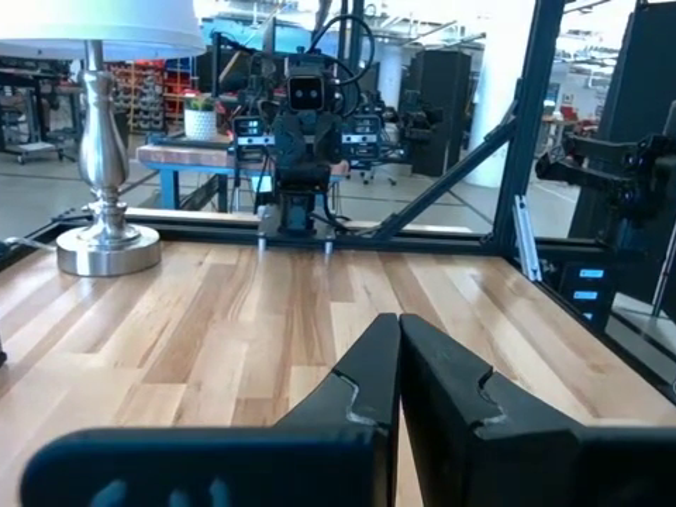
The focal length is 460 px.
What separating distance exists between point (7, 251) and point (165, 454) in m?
0.704

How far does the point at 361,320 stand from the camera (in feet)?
1.748

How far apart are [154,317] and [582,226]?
3.239m

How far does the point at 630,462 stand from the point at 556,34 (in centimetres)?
78.1

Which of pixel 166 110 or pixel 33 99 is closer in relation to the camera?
pixel 166 110

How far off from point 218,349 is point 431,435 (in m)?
0.404

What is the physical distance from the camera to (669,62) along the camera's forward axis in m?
2.333

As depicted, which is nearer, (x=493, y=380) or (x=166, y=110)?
(x=493, y=380)

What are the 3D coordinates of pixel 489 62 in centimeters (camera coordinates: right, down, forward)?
(160.7, -201.9, 473.4)

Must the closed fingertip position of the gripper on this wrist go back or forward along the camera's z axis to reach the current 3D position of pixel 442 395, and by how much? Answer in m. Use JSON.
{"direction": "back", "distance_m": 0.038}

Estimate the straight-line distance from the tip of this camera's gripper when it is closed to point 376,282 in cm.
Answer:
53.8

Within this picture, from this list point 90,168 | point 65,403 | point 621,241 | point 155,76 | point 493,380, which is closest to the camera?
point 493,380

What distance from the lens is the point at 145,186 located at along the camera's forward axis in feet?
14.624

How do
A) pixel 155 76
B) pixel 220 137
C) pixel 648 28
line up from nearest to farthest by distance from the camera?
pixel 220 137, pixel 648 28, pixel 155 76

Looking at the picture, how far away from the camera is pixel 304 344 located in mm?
474

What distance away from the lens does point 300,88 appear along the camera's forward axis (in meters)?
0.625

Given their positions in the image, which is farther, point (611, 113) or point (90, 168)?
point (611, 113)

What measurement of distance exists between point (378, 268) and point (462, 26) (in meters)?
4.728

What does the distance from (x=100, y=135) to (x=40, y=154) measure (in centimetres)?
551.4

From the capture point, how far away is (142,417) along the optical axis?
35.8 centimetres

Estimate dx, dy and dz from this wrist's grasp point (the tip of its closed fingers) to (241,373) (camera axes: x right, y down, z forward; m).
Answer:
(-0.103, 0.089, 0.310)

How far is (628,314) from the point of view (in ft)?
8.697

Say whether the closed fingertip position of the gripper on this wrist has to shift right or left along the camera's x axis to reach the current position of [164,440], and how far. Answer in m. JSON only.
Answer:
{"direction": "left", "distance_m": 0.030}

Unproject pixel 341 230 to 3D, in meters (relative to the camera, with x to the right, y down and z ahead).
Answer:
(0.008, -0.040, 0.790)

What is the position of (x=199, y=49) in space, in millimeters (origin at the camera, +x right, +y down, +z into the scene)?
(-168, -247, 565)

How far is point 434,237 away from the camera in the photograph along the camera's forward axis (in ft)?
2.699

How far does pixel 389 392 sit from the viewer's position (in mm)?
67
